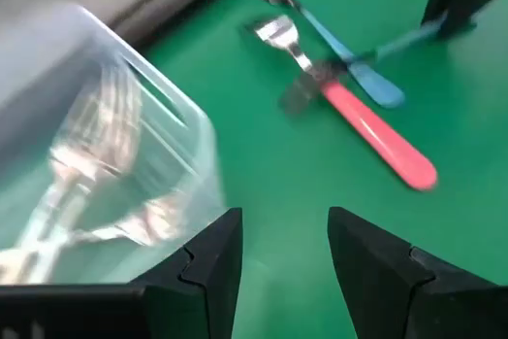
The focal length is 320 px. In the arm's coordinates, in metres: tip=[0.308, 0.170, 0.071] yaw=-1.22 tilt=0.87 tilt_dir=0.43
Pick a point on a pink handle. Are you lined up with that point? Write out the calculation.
Pink handle: pixel (405, 159)
Spot straight below the gripper: (289, 267)
Gap right in the image ≈ 0.072 m
Gap up in the image ≈ 0.057 m
Image right, in the arm's axes = (cos(yaw), sin(yaw)) = (cos(-1.22), sin(-1.22)) = (0.344, -0.939)
Image up, in the arm's axes = (-sin(yaw), cos(yaw)) = (0.939, 0.344)
Move = gap right * image right + gap up * image up = 0.072 * (0.344, -0.939) + 0.057 * (0.939, 0.344) = (0.078, -0.048) m
New position = tip + move = (0.308, 0.170) + (0.078, -0.048) = (0.386, 0.122) m
Length of the move = sqrt(0.078^2 + (-0.048)^2) = 0.092 m
Lined up (within 0.02 m)? 0.092 >= 0.02, so no
